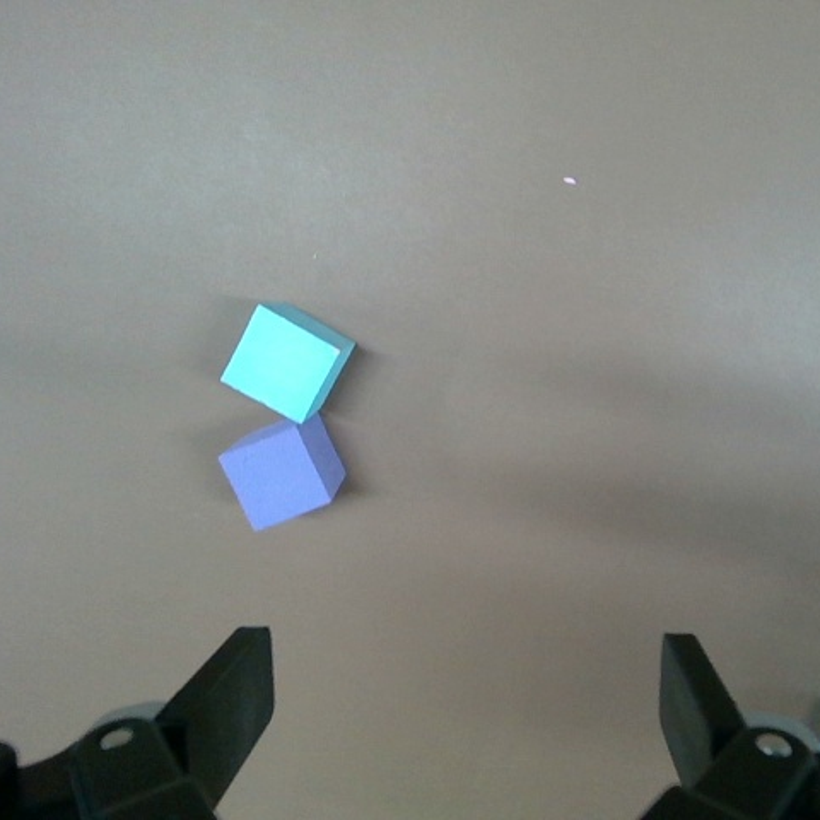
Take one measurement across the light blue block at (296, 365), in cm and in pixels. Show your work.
Real span: about 6.7 cm
Opposite edges: (242, 336), (332, 385)
Apparent span = sqrt((332 - 242)^2 + (385 - 336)^2) = 102 px
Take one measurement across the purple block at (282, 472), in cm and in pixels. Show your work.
Real span: about 7.6 cm
Opposite edges: (236, 494), (334, 448)
Apparent span = sqrt((334 - 236)^2 + (494 - 448)^2) = 108 px
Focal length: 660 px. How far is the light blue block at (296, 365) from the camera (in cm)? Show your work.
Depth = focal length * real span / apparent span = 660 * 6.7 / 102 = 43.4 cm
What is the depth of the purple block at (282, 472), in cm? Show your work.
Depth = focal length * real span / apparent span = 660 * 7.6 / 108 = 46.4 cm
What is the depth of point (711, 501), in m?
0.55
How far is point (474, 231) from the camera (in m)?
0.49
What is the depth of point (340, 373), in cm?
50.7
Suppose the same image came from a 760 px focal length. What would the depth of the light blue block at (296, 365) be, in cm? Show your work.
Depth = focal length * real span / apparent span = 760 * 6.7 / 102 = 49.9 cm
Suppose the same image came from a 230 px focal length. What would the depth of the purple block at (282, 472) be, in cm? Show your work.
Depth = focal length * real span / apparent span = 230 * 7.6 / 108 = 16.2 cm
